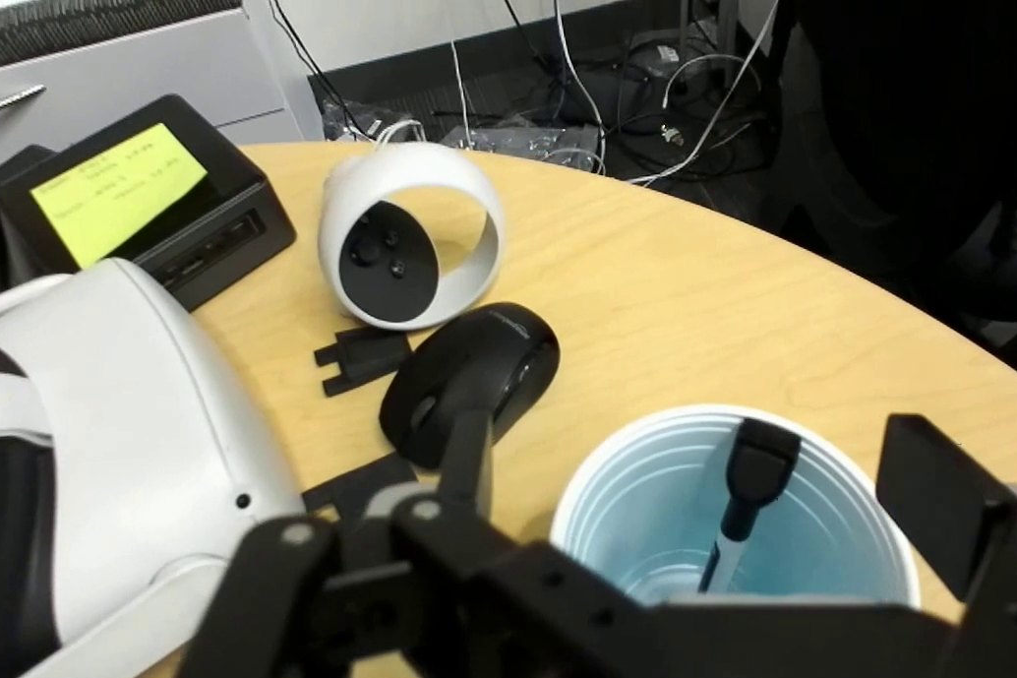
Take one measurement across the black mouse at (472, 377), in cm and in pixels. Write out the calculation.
Actual span ≈ 9.2 cm
Endpoints: (400, 452), (535, 314)
Span in the image = √((535 − 400)² + (452 − 314)²) = 193 px
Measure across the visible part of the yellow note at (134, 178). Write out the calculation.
Actual span ≈ 7.8 cm
Endpoints: (56, 231), (183, 146)
Span in the image = √((183 − 56)² + (231 − 146)²) = 153 px
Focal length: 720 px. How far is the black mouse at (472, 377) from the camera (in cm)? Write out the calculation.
Depth = focal length × actual span / span in the image = 720 × 9.2 / 193 = 34.3 cm
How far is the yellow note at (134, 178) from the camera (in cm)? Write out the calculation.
Depth = focal length × actual span / span in the image = 720 × 7.8 / 153 = 36.7 cm
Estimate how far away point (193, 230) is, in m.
0.371
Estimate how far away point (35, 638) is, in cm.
23.1
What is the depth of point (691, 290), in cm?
39.0
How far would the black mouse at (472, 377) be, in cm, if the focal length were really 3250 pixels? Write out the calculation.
Depth = focal length × actual span / span in the image = 3250 × 9.2 / 193 = 154.9 cm
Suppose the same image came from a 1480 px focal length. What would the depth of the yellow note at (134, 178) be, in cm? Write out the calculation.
Depth = focal length × actual span / span in the image = 1480 × 7.8 / 153 = 75.5 cm
